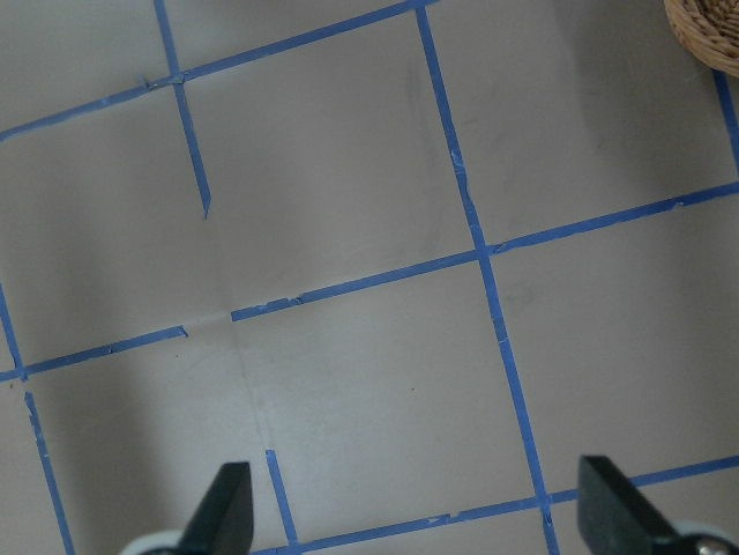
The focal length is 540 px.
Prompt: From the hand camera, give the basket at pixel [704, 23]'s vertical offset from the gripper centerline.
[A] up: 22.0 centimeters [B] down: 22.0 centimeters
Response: [A]

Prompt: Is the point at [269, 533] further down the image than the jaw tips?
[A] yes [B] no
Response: [A]

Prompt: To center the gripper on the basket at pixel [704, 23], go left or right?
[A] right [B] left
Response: [A]

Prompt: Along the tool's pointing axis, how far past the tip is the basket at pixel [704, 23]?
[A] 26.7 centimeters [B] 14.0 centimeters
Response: [A]

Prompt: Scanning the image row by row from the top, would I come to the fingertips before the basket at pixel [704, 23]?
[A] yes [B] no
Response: [B]

